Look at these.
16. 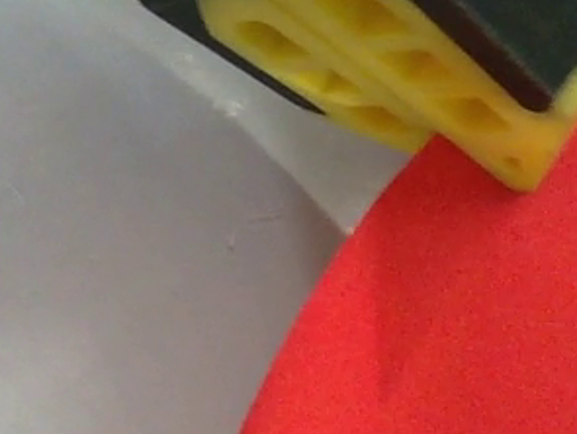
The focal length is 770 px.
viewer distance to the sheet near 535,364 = 5.7 inches
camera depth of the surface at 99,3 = 7.2 inches
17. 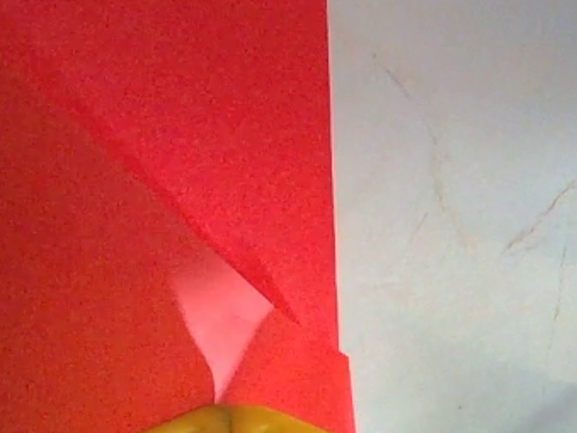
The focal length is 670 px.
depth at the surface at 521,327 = 6.8 inches
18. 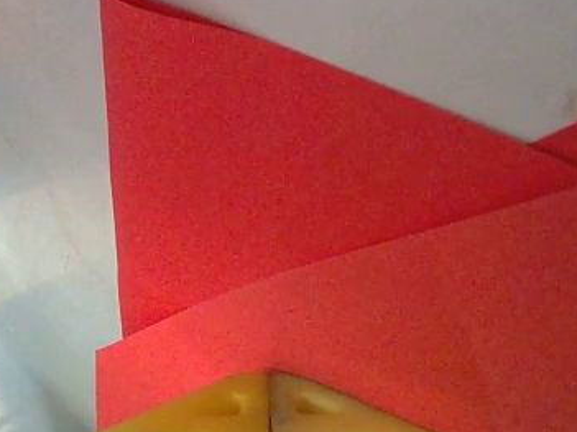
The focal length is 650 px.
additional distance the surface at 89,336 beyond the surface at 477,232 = 3.3 inches
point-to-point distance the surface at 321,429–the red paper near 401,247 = 0.9 inches
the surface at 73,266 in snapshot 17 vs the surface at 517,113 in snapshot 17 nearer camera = the surface at 73,266 in snapshot 17
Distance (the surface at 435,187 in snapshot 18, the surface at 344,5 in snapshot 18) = 0.8 inches
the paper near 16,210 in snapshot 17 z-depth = 2.5 inches
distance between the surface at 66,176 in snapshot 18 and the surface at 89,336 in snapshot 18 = 1.6 inches
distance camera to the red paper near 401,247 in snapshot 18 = 2.7 inches
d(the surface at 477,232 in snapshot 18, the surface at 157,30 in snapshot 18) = 1.8 inches
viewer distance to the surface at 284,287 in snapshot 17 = 3.8 inches
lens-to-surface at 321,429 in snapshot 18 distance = 2.9 inches
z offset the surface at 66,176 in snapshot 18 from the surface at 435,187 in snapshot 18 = 2.4 inches
